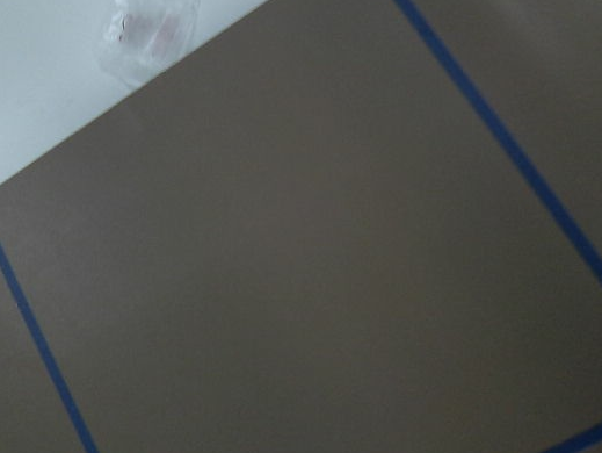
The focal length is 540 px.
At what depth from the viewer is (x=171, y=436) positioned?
40.0cm

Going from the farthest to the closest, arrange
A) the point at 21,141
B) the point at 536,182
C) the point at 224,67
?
1. the point at 21,141
2. the point at 224,67
3. the point at 536,182

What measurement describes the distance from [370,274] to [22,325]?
0.279 metres

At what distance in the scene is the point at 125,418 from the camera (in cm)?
40.7

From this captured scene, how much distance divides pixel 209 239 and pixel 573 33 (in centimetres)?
28.8

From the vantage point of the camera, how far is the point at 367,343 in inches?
14.82

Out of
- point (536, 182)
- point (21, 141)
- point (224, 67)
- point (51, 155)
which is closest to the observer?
point (536, 182)

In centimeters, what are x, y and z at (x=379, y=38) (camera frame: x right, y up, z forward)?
(5.6, 13.3, 38.2)

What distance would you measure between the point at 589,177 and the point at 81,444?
414 millimetres

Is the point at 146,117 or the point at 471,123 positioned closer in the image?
the point at 471,123

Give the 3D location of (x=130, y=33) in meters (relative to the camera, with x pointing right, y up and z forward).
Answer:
(-0.158, 0.179, 0.498)

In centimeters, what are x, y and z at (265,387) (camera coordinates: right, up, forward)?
(-2.6, -11.6, 38.8)

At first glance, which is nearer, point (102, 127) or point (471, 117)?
point (471, 117)

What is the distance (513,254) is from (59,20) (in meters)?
0.459

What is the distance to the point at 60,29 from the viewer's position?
0.514 m

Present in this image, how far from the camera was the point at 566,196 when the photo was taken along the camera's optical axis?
35.5 centimetres

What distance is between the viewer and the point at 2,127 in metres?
0.520

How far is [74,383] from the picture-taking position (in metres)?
0.416

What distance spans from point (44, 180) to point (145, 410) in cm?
19.8

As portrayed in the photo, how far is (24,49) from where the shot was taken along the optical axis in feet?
1.711

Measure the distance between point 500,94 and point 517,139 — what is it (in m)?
0.033

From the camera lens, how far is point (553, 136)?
0.358 m

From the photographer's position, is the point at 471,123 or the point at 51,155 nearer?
the point at 471,123
